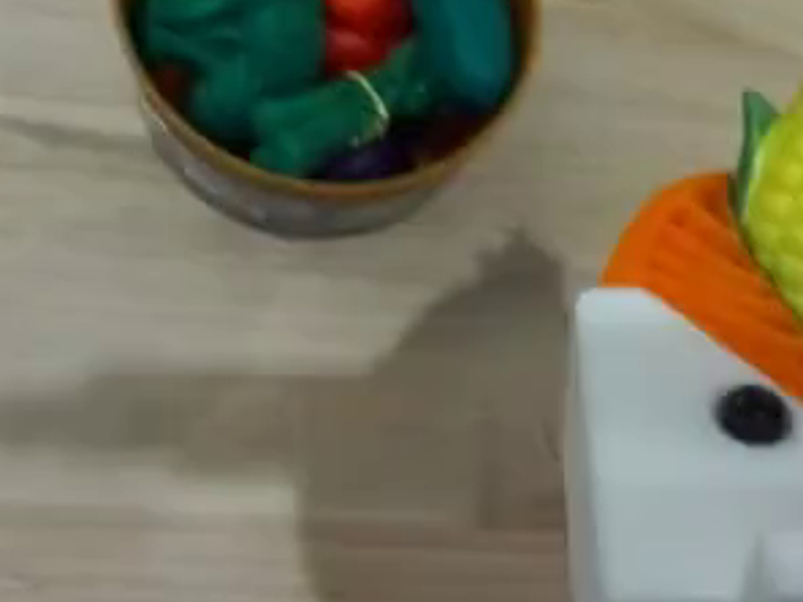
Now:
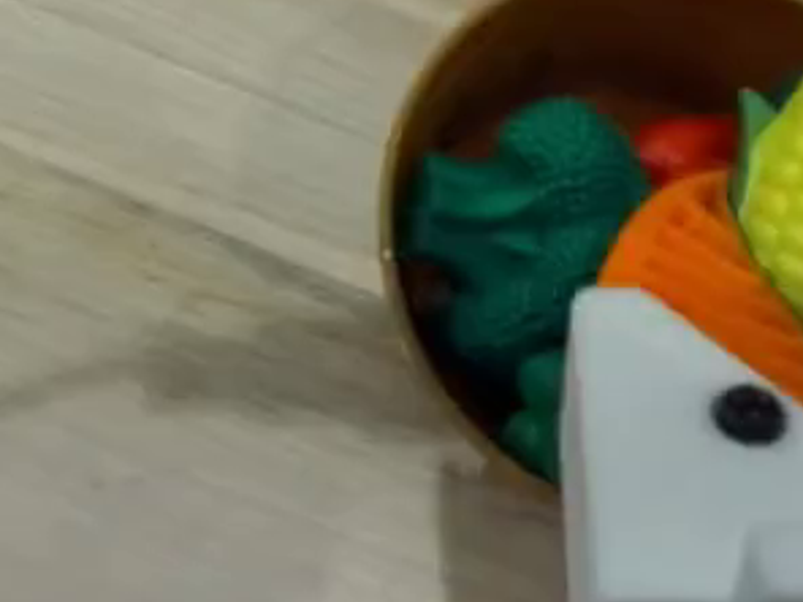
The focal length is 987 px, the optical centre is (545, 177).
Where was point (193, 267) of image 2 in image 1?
out of view
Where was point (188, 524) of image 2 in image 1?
[32, 332]
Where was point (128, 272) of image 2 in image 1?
out of view
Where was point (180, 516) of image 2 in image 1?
[23, 328]
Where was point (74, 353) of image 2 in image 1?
out of view
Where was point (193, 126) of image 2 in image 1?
out of view
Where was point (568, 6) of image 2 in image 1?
out of view
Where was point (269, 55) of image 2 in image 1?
out of view
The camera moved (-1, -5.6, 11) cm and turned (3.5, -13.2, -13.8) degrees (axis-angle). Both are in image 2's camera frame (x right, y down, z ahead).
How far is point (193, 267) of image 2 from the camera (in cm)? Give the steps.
Same point in image 1: out of view, so can't triangulate
Estimated depth ≈ 30.5 cm
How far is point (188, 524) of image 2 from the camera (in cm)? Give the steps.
Same point in image 1: (32, 332)
Lens distortion: small
Without the rotation = (32, 332) rotated by (-3.5, 13.2, 13.8) degrees = (263, 286)
Disparity in y = 286 - 524 = -238 px
Pixels from centre = 286 - 177 = 109 px
Depth = (focal length · move down - pixels from centre · move ahead) / disparity = (987 · (-5.6) - 109 · 11) / (-238) = (-5527.2 - 1199) / (-238) = -6726.2 / (-238) = 28.3 cm
